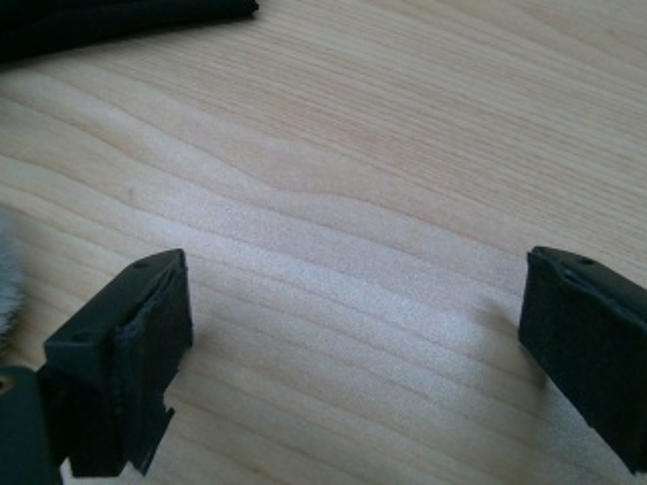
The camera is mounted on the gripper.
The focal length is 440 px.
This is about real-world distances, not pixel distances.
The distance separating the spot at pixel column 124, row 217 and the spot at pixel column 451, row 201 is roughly 9.1 cm.
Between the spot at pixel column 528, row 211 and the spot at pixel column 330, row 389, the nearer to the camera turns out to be the spot at pixel column 330, row 389.
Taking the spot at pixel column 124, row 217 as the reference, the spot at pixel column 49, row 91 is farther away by 2.3 cm.
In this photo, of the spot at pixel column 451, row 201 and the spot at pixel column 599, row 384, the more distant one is the spot at pixel column 451, row 201.
